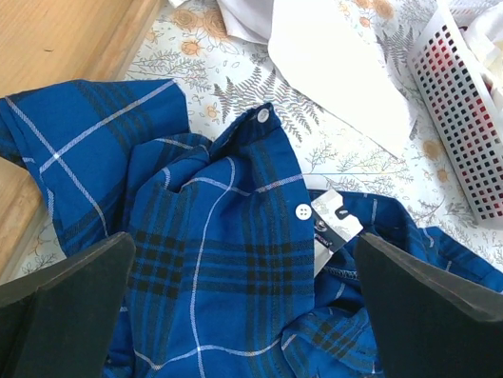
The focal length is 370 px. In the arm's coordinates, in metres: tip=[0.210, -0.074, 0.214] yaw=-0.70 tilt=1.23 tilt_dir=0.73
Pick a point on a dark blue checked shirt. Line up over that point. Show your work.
Dark blue checked shirt: pixel (229, 330)
Where the gripper would land: (185, 272)
Offset right in the picture: about 0.042 m
Offset up in the picture: about -0.038 m
Picture right, in the arm's axes = (cos(yaw), sin(yaw)) = (cos(-0.70), sin(-0.70)) = (0.765, -0.644)
Picture up, in the arm's axes = (-sin(yaw), cos(yaw)) = (0.644, 0.765)
Move = offset right * picture right + offset up * picture up = 0.042 * (0.765, -0.644) + (-0.038) * (0.644, 0.765) = (0.008, -0.056) m
Goal = tip + move = (0.210, -0.074) + (0.008, -0.056) = (0.218, -0.130) m
Distance to move = sqrt(0.008^2 + (-0.056)^2) = 0.057 m
Lined up to begin with (within 0.02 m)? 0.057 >= 0.02, so no
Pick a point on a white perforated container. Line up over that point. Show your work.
White perforated container: pixel (502, 197)
Where the gripper would land: (185, 272)
Offset right in the picture: about 0.392 m
Offset up in the picture: about 0.112 m
Picture right, in the arm's axes = (cos(yaw), sin(yaw)) = (cos(-0.70), sin(-0.70)) = (0.765, -0.644)
Picture up, in the arm's axes = (-sin(yaw), cos(yaw)) = (0.644, 0.765)
Move = offset right * picture right + offset up * picture up = 0.392 * (0.765, -0.644) + 0.112 * (0.644, 0.765) = (0.372, -0.167) m
Goal = tip + move = (0.210, -0.074) + (0.372, -0.167) = (0.582, -0.241) m
Distance to move = sqrt(0.372^2 + (-0.167)^2) = 0.408 m
Lined up to begin with (within 0.02 m)? 0.408 >= 0.02, so no
